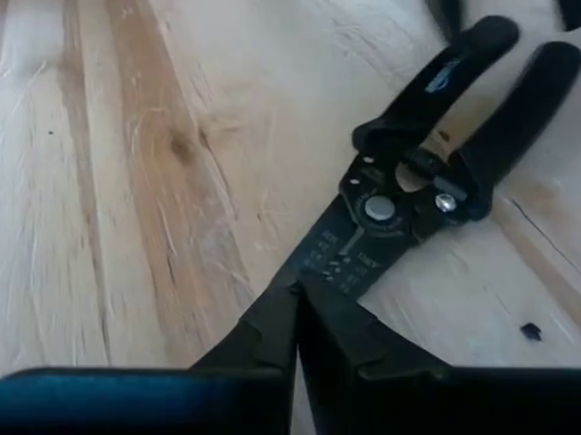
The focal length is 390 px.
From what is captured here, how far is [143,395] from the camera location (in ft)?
0.110

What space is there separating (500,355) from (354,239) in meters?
0.043

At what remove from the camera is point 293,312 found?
79 mm

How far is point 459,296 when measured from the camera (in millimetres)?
104

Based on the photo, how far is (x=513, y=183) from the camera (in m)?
0.125

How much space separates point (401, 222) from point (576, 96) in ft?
0.306

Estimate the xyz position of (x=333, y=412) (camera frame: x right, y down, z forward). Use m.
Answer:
(0.008, 0.036, 0.072)

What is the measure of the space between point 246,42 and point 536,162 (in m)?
0.114

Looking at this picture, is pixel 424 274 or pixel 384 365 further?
pixel 424 274

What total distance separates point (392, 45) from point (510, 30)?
40 mm

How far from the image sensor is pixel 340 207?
107 mm

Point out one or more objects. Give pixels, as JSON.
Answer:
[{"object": "wooden table", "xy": [56, 181]}]

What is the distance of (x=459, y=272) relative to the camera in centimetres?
10.7

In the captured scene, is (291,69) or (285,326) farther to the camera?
(291,69)

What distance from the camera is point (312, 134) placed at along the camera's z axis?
0.435ft

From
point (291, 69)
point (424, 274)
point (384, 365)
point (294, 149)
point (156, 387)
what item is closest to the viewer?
point (156, 387)

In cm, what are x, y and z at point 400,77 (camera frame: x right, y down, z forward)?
(4.0, -5.1, 14.6)

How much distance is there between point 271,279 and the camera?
3.96 inches
